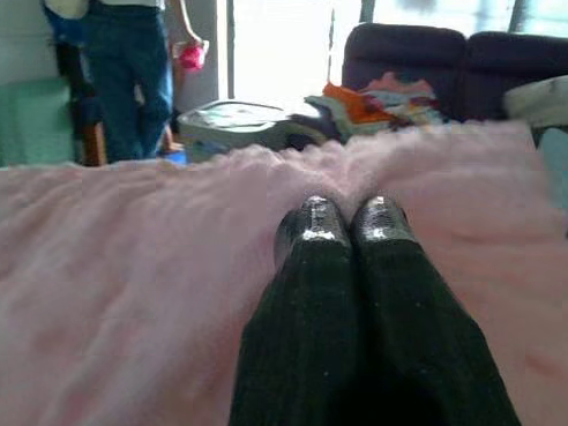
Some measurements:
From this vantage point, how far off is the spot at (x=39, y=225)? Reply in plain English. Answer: Around 22.0 centimetres.
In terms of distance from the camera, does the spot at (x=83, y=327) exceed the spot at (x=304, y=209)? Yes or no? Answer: yes
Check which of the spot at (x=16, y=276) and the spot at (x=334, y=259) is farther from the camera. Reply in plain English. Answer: It's the spot at (x=16, y=276).
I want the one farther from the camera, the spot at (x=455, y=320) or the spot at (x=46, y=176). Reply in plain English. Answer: That would be the spot at (x=46, y=176).
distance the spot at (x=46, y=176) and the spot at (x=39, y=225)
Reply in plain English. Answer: Estimated: 5.8 centimetres.
